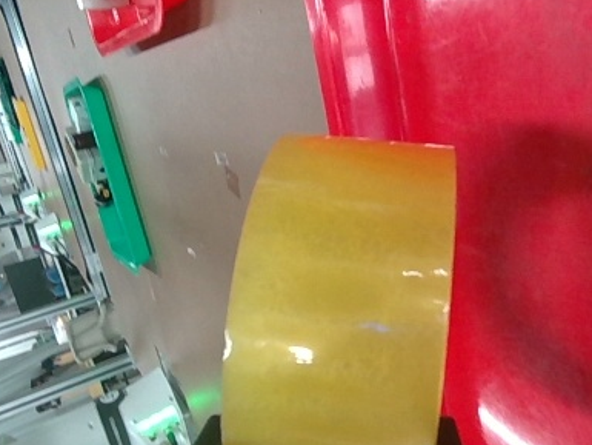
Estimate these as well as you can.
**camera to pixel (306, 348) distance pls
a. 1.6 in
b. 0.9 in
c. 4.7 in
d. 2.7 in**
c

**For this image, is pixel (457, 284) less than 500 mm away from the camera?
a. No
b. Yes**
b

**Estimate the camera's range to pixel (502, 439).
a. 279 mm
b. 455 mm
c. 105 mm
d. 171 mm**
a

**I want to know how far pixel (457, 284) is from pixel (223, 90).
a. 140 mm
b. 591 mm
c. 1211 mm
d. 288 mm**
d

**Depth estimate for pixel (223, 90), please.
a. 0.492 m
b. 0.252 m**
a

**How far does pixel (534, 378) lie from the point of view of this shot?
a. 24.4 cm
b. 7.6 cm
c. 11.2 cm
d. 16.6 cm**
a

